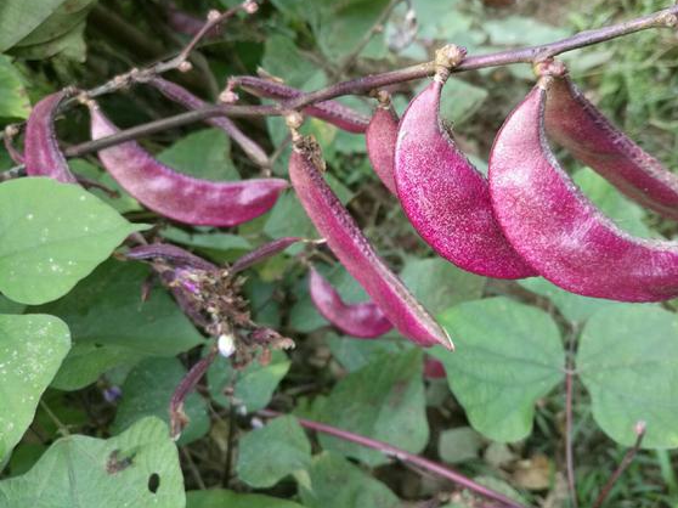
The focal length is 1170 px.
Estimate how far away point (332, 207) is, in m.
0.382
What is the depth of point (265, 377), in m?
0.493
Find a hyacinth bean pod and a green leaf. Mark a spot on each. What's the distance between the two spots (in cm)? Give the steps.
Hyacinth bean pod: pixel (578, 223), depth ≈ 34.9 cm
Green leaf: pixel (653, 377), depth ≈ 49.9 cm
Difference in the image plane ≈ 8.7 cm
Depth difference = 49.9 - 34.9 = 15.0 cm
Distance = sqrt(difference in the image plane^2 + depth difference^2) = sqrt(8.7^2 + 15.0^2) = 17.3 cm
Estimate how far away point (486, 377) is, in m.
0.496
